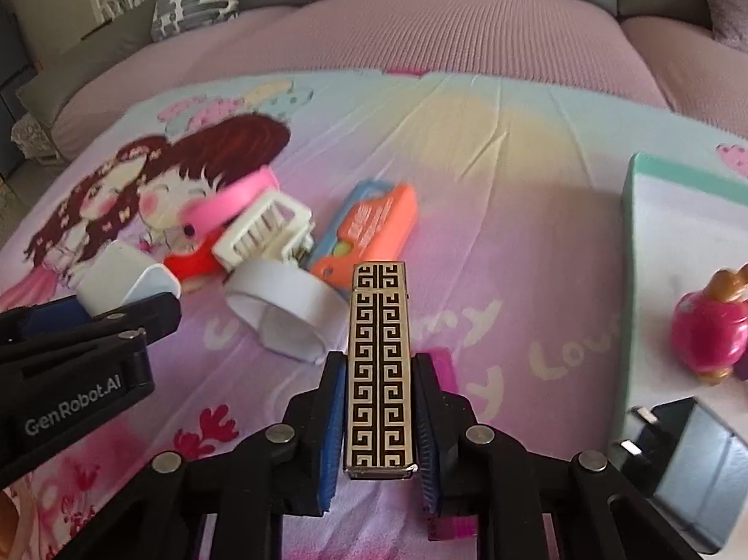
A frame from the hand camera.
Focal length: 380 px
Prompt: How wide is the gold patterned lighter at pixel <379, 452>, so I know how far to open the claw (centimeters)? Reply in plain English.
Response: Just about 2 cm.

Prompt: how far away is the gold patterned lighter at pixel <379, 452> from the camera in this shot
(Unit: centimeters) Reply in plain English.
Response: I'd say 9 cm.

